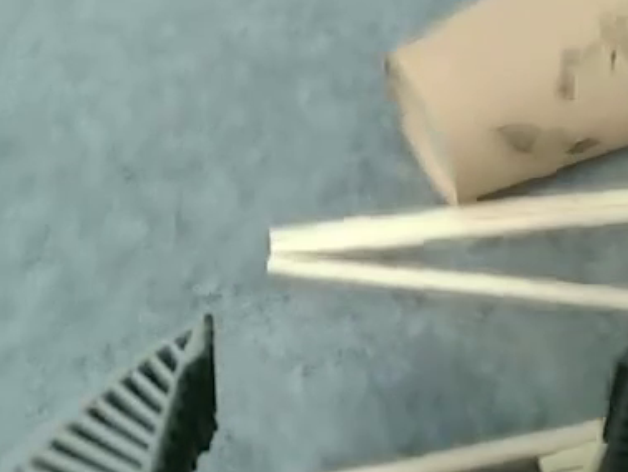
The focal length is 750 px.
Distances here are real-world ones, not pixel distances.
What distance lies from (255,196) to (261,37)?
0.255 ft

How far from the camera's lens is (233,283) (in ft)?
0.780

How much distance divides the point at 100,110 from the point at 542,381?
180mm

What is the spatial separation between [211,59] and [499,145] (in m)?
0.122

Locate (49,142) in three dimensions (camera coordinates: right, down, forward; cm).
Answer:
(-9.8, -3.5, 27.3)

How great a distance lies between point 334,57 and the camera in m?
0.289

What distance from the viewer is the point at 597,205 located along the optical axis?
0.237m

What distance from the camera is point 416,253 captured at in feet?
0.776

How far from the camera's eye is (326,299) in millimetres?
232

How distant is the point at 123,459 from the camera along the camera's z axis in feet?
0.307

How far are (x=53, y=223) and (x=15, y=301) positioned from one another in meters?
0.030

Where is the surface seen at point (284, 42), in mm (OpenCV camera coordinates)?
(-11, -77, 294)

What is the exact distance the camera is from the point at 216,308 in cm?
23.3

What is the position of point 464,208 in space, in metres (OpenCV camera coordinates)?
(0.047, -0.009, 0.240)

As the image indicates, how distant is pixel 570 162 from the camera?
24.2 centimetres

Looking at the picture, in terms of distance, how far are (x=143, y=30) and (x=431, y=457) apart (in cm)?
19.8

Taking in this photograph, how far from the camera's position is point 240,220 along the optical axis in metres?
0.251

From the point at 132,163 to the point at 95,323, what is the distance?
0.207ft
